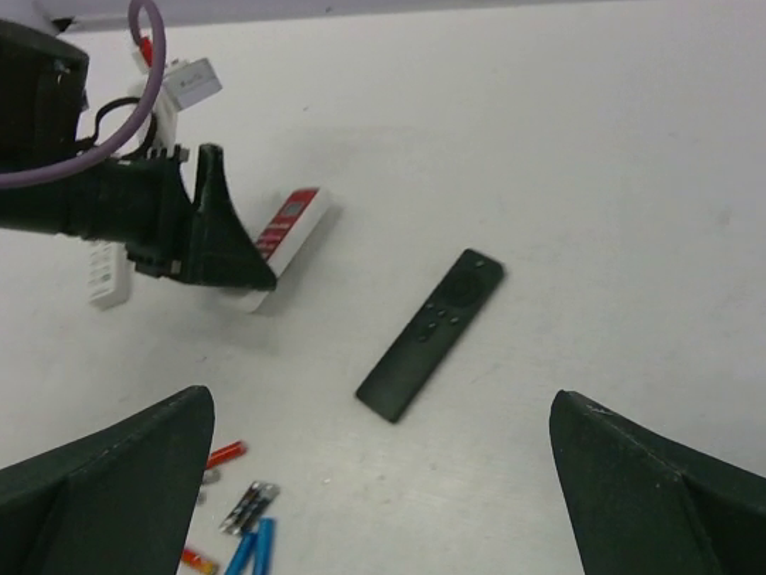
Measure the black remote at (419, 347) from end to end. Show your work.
Physical size: about 14.2 cm
Opposite edges: (374, 409), (486, 258)
Size in the image = sqrt((486 - 374)^2 + (409 - 258)^2) = 188 px
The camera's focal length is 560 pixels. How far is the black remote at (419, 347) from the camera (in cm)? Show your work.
Depth = focal length * physical size / size in the image = 560 * 14.2 / 188 = 42.3 cm
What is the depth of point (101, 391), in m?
0.49
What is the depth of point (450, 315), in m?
0.41
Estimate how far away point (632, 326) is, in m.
0.39
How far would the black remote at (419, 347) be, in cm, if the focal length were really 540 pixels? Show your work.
Depth = focal length * physical size / size in the image = 540 * 14.2 / 188 = 40.8 cm
